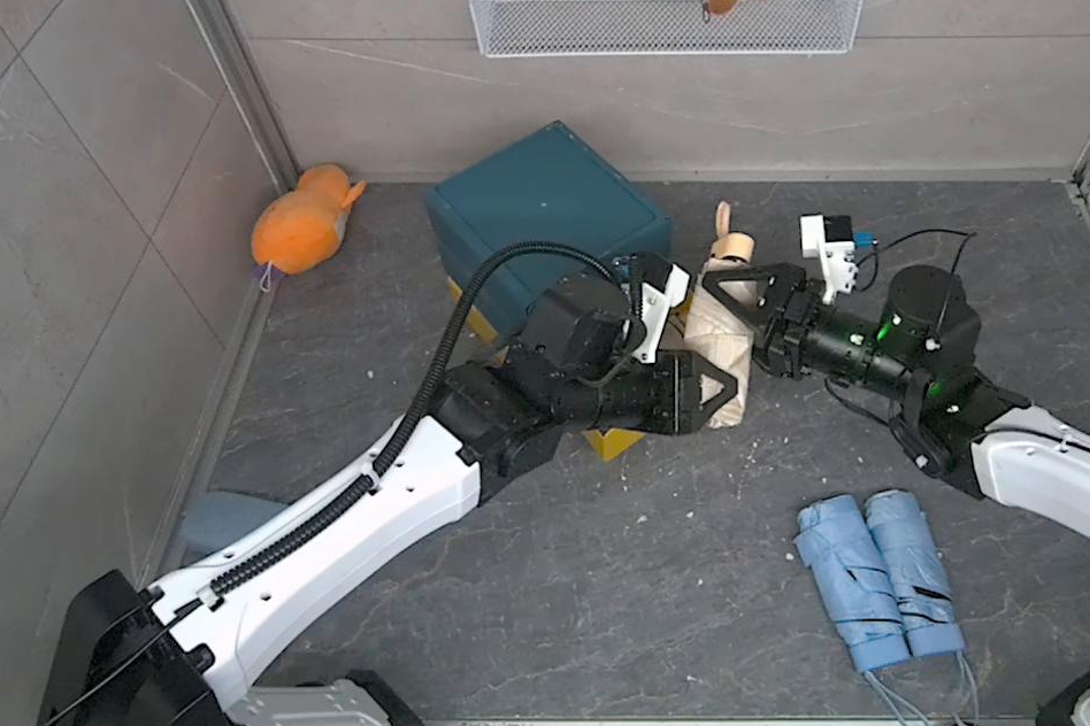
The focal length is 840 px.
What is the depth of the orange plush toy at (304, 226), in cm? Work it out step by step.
Edge pixels: (274, 197), (333, 256)
Physical size ~ 11.1 cm
Apparent size = sqrt((333 - 274)**2 + (256 - 197)**2) = 83 px
Distance = focal length * physical size / apparent size = 840 * 11.1 / 83 = 112.3 cm
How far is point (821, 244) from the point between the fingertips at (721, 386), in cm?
15.6
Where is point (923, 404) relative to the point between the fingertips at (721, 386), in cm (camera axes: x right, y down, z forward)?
15.0, -0.1, -9.6
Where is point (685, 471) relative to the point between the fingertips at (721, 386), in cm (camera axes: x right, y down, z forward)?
-2.3, 12.7, 19.2
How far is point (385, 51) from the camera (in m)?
1.10
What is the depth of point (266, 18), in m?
1.07
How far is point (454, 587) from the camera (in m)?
0.86
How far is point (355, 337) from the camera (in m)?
1.06
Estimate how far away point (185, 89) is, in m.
1.02
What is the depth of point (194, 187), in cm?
102.4
